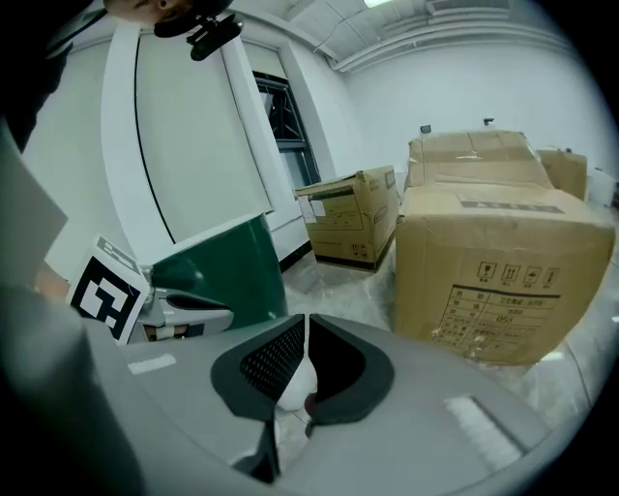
Tell me the distance from the viewpoint to the point at (x=238, y=189). Report lengths in inches.
Answer: ~38.2 in
Distance from camera to the point at (x=331, y=241): does it exceed 50 in? Yes or no?
Answer: No
How far is the point at (x=264, y=173) away from the point at (x=238, y=189)? Report lengths in inches.
Answer: ~9.2 in
What distance separates the point at (x=330, y=162) from the point at (x=426, y=302)? Report lengths in inches.
Answer: ~61.6 in
Order the point at (x=330, y=162) and the point at (x=264, y=173) by distance to the camera: which is closest?
Answer: The point at (x=264, y=173)
I'd like to know the distance between the point at (x=376, y=148) and the point at (x=331, y=241). Report lengths in inches.
Answer: ~86.3 in
Let me know the depth of the point at (x=376, y=148). Report lengths in inches.
Answer: ~79.8 in
